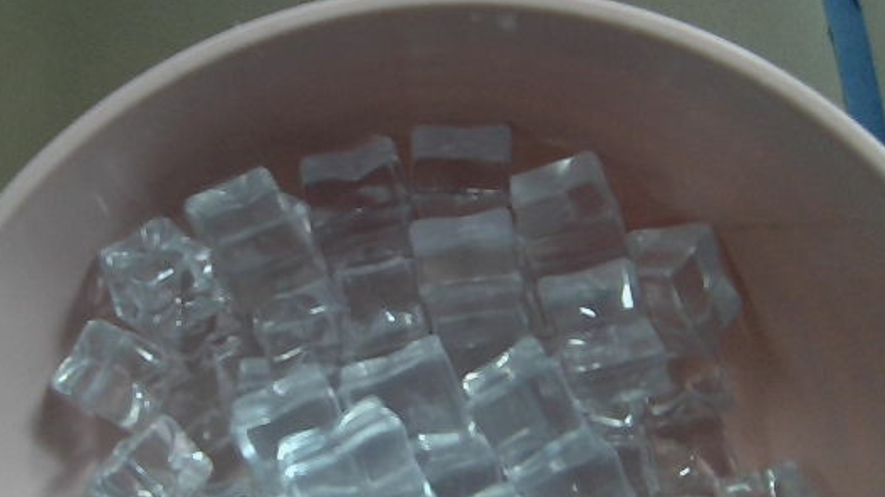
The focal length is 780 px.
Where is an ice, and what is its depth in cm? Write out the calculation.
Position in the image: (460, 163)
Edge pixels: (412, 170), (509, 170)
Size in pixels = 509 - 412 = 97 px
True size ~ 2.2 cm
Depth = focal length * true size / size in pixels = 780 * 2.2 / 97 = 17.7 cm
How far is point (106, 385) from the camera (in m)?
0.170
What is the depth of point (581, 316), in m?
0.169
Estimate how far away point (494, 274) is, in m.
0.170
